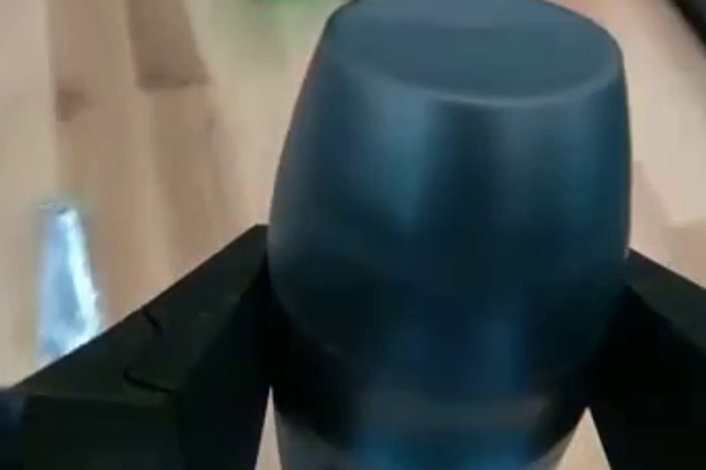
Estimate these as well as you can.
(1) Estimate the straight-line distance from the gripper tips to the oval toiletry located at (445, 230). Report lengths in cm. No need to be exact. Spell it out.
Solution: four centimetres
